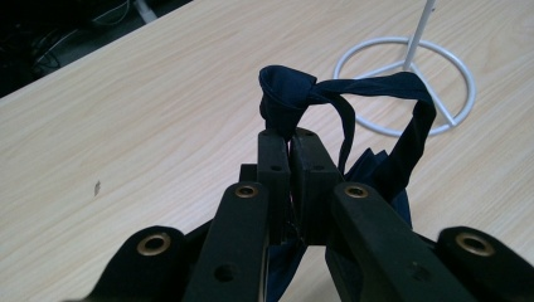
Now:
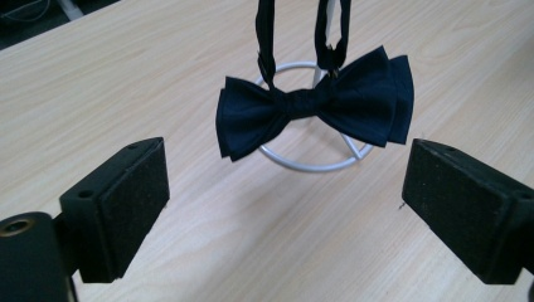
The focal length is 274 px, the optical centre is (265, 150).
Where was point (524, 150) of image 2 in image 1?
out of view
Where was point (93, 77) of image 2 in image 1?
[195, 56]
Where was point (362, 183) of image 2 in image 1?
[456, 149]
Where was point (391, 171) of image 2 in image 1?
[488, 139]
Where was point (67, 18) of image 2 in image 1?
[142, 20]
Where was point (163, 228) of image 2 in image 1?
hidden
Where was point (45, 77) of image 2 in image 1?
[156, 57]
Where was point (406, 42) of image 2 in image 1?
[501, 13]
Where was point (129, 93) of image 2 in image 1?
[226, 69]
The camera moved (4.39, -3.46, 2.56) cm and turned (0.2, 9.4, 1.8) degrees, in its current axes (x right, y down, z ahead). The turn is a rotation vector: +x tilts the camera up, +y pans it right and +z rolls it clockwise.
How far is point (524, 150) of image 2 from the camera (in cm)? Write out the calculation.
In image 1: out of view, so can't triangulate
Depth by eye ~ 26.0 cm
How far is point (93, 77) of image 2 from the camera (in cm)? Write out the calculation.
In image 1: (195, 56)
Lens distortion: small
With the camera's turn undone = (195, 56) rotated by (-0.2, -9.4, -1.8) degrees = (142, 55)
Disparity in x = 142 - 93 = 49 px
Pixels from centre = 142 - 265 = -123 px
Depth = (focal length * move right - pixels from centre * move ahead) / disparity = (274 * 4.39 - (-123) * 2.56) / 49 = (1202.86 - (-314.88)) / 49 = 1517.74 / 49 = 31.0 cm
